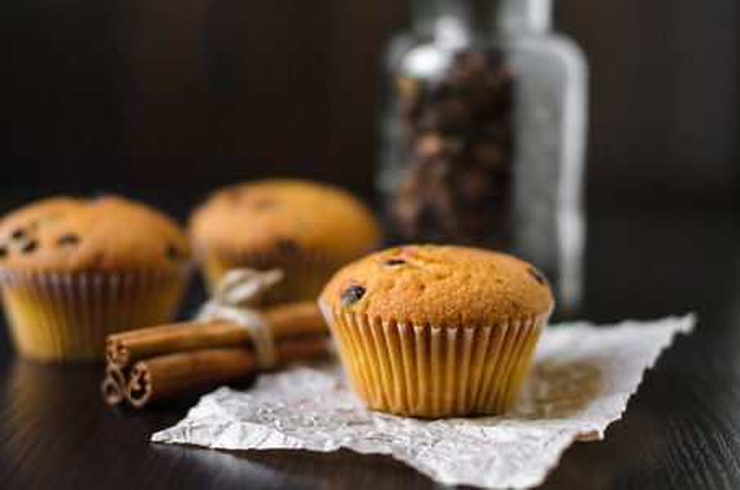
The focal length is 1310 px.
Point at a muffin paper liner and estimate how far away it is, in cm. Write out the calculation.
Location: (433, 363)
Edges: (340, 358), (526, 368)
Size in the image = sqrt((526 - 340)**2 + (368 - 358)**2) = 186 px
Physical size ~ 5.8 cm
Depth = focal length * physical size / size in the image = 1310 * 5.8 / 186 = 40.8 cm
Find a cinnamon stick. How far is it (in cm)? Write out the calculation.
Location: (209, 334)
Edges: (106, 350), (320, 316)
Size in the image = sqrt((320 - 106)**2 + (350 - 316)**2) = 217 px
Physical size ~ 7.2 cm
Depth = focal length * physical size / size in the image = 1310 * 7.2 / 217 = 43.5 cm
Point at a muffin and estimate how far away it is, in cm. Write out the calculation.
Location: (436, 327)
Edges: (330, 329), (546, 322)
Size in the image = sqrt((546 - 330)**2 + (329 - 322)**2) = 216 px
Physical size ~ 6.7 cm
Depth = focal length * physical size / size in the image = 1310 * 6.7 / 216 = 40.6 cm
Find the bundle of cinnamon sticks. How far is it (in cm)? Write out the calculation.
Location: (205, 353)
Edges: (105, 378), (325, 325)
Size in the image = sqrt((325 - 105)**2 + (378 - 325)**2) = 226 px
Physical size ~ 7.5 cm
Depth = focal length * physical size / size in the image = 1310 * 7.5 / 226 = 43.5 cm
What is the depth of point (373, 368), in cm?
41.2
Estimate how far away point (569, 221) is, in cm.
57.5
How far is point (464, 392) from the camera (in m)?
0.406
